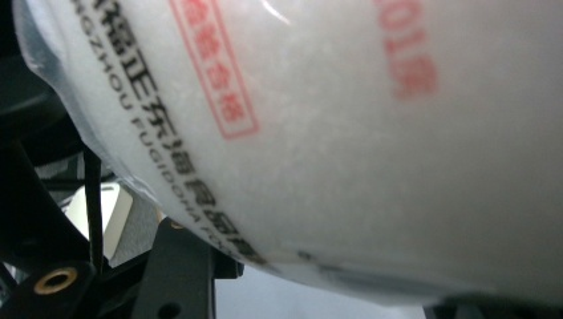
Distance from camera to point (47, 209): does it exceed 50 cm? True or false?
False

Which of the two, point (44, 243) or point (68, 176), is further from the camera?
Point (68, 176)

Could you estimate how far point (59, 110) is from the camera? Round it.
Around 19 cm

